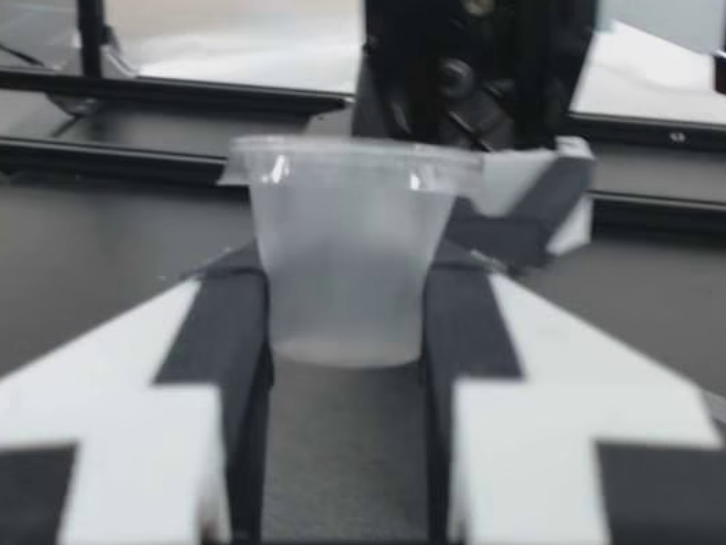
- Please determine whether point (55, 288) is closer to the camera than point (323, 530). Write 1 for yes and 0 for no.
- 0
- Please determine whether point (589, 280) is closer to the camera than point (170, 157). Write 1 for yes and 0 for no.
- 1
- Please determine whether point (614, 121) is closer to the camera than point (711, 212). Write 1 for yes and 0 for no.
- 0
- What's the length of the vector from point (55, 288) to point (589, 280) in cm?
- Estimated: 31.9 centimeters.
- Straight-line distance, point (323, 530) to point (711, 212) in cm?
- Best guess: 39.4 centimeters.
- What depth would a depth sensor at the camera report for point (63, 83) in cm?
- Around 78.9 centimeters.
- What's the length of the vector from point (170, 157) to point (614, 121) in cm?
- Estimated: 37.3 centimeters.
